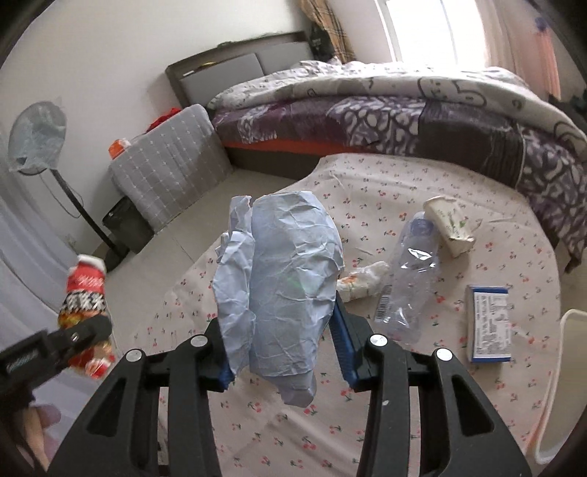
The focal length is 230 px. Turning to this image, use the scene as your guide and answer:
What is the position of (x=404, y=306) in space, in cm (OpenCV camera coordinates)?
(11.9, 6.6, 20.7)

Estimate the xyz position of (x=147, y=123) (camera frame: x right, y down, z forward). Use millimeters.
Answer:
(-1040, -875, 1252)

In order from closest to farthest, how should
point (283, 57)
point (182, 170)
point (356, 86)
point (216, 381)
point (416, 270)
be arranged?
point (216, 381), point (416, 270), point (356, 86), point (182, 170), point (283, 57)

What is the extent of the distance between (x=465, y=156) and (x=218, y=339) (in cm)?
56.6

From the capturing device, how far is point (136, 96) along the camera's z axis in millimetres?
1099

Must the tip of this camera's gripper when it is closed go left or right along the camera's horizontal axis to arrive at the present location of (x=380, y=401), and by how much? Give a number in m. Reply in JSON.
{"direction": "right", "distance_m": 0.025}

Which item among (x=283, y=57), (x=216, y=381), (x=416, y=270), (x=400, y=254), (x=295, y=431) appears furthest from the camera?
(x=283, y=57)

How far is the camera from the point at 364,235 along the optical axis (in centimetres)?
33.8

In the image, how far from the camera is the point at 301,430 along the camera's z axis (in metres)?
0.179

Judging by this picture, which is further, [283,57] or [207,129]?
[283,57]

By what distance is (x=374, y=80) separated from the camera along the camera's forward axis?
571mm

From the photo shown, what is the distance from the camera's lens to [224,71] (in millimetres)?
1329

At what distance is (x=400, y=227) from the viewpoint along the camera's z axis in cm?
32.4

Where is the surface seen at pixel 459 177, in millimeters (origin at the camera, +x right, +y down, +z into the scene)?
(345, -133, 346)

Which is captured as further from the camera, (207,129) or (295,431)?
(207,129)

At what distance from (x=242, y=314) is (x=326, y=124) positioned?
69.7 cm

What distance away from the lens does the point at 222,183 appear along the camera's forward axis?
4.362ft

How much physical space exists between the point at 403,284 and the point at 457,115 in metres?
0.478

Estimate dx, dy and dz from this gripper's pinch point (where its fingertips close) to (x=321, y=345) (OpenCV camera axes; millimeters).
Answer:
(38, 85, 117)

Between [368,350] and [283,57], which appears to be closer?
[368,350]

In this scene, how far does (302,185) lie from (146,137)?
101.3 centimetres

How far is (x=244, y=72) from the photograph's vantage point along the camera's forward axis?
1.431 meters

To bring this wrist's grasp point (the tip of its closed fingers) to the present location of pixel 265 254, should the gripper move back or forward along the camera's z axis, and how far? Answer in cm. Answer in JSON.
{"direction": "back", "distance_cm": 2.8}

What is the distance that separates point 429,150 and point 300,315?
54.4cm

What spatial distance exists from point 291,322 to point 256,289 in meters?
0.021

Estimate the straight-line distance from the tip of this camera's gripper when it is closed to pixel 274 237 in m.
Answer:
0.048

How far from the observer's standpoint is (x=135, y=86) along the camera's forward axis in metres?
1.058
